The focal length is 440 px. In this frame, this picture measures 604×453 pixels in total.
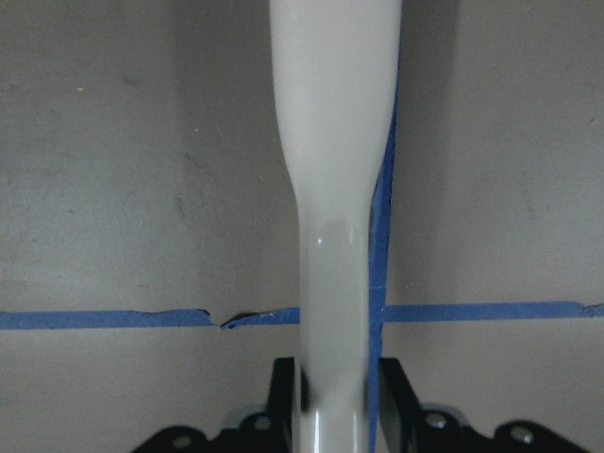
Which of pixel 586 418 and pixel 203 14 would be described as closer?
pixel 203 14

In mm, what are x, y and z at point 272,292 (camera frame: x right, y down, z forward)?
(-18, 34, 217)

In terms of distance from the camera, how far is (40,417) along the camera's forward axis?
0.790ft

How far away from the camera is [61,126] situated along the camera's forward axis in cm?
18.6

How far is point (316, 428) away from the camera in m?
0.130

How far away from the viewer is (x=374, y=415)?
0.246 metres

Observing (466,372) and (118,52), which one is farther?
(466,372)

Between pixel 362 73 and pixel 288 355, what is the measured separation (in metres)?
0.160

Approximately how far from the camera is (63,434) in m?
0.245

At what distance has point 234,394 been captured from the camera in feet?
0.783

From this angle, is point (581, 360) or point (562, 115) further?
point (581, 360)

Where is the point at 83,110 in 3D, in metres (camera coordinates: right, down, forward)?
(-0.095, -0.048, 0.184)

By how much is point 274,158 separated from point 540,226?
0.430 feet

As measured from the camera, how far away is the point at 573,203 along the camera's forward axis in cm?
20.5

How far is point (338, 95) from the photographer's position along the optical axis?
11.8 cm

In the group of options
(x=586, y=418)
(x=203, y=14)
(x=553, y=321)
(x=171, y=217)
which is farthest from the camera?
(x=586, y=418)

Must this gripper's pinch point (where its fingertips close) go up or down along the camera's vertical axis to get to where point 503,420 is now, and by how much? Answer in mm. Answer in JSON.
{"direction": "down", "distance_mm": 54}

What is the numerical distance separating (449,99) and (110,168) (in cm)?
15.1

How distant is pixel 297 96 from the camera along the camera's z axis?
4.63 inches

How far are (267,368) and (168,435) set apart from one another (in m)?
0.132

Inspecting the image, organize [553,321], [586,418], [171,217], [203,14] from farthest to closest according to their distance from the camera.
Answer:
[586,418] → [553,321] → [171,217] → [203,14]

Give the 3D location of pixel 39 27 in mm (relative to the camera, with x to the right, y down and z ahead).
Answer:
(-107, -78, 173)

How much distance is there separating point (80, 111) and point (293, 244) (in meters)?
0.109

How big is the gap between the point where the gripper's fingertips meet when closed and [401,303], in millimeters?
74

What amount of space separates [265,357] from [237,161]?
0.105 metres

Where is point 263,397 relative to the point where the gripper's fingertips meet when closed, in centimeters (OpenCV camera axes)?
(-3.5, 3.6, 8.1)

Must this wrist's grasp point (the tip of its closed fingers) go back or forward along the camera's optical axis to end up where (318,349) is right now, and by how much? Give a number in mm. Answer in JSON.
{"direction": "back", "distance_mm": 33}
